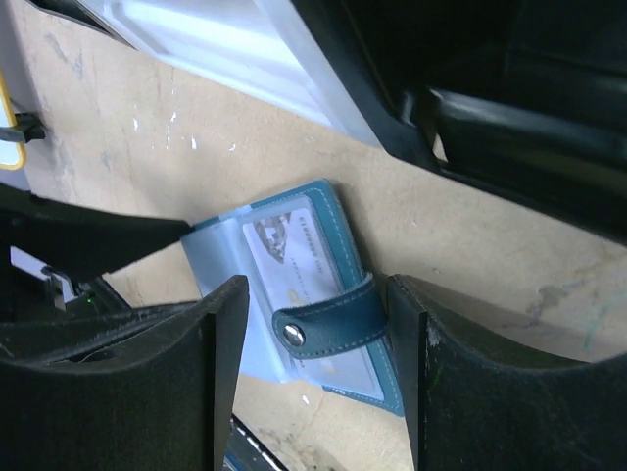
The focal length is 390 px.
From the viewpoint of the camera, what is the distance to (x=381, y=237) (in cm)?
14.8

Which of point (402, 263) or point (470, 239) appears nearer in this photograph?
point (470, 239)

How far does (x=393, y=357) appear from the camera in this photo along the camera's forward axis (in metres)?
0.156

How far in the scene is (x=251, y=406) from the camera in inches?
11.62

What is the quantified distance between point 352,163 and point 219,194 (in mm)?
99

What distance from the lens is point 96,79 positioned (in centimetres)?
27.6

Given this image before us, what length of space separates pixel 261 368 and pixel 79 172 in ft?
0.968

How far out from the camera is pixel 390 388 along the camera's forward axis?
0.158m

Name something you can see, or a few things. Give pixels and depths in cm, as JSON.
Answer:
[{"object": "card", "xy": [289, 259], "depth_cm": 17.4}]

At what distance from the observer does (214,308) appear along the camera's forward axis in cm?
10.5

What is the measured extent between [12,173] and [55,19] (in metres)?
0.422

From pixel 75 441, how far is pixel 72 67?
0.337m

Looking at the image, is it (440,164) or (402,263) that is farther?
(402,263)

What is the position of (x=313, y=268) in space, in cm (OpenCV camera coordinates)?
(-0.3, 1.2, 16.4)

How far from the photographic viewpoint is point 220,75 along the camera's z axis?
12.6 centimetres

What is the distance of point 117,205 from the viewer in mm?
340

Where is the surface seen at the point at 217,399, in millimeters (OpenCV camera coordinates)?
(-28, 43, 103)

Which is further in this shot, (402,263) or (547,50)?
(402,263)
